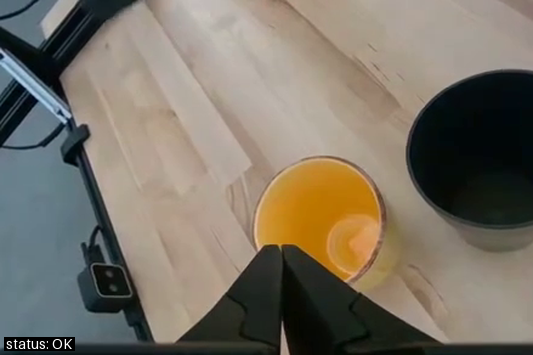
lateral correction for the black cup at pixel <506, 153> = Right.
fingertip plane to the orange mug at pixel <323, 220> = 19.9 cm.
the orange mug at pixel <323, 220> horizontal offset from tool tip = Right by 5.1 cm.
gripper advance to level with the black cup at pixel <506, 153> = 15.8 cm.
